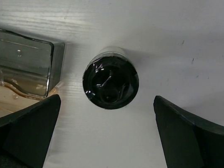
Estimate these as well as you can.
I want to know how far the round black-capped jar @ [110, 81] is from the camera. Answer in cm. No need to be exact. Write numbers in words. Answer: Seventeen centimetres
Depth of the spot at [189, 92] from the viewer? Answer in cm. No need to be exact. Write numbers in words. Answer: Twenty-nine centimetres
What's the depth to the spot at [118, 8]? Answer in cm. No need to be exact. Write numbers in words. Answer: Twenty-five centimetres
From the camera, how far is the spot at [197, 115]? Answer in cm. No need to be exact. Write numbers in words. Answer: Thirty-one centimetres
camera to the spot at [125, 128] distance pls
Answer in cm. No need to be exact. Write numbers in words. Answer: Thirty-two centimetres
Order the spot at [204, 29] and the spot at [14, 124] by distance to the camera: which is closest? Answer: The spot at [14, 124]
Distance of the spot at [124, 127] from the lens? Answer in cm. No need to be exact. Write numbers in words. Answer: Thirty-two centimetres
